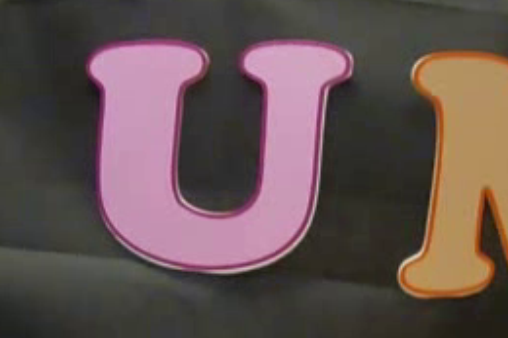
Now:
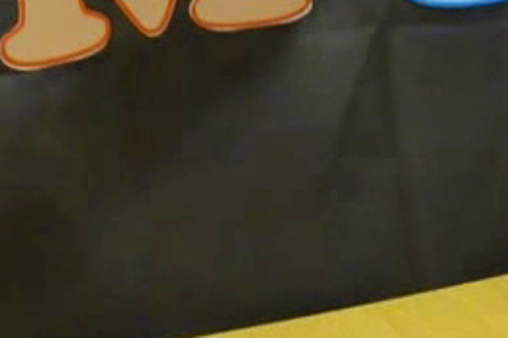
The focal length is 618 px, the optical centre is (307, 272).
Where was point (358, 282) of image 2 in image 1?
out of view
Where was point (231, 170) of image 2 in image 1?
out of view
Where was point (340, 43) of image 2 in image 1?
out of view
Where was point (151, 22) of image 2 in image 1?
out of view
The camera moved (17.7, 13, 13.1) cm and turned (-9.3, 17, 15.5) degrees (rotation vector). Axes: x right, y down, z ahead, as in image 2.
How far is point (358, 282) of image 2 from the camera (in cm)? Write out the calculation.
Match in image 1: out of view, so can't triangulate
Depth by eye ≈ 70.2 cm
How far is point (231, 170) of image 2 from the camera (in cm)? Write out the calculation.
Match in image 1: out of view, so can't triangulate
Depth by eye ≈ 62.2 cm
